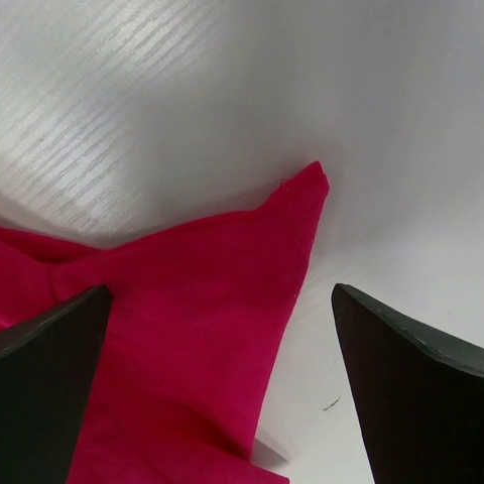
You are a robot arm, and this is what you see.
The Euclidean distance from the gripper fingertips to the red cloth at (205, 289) is 0.010m.
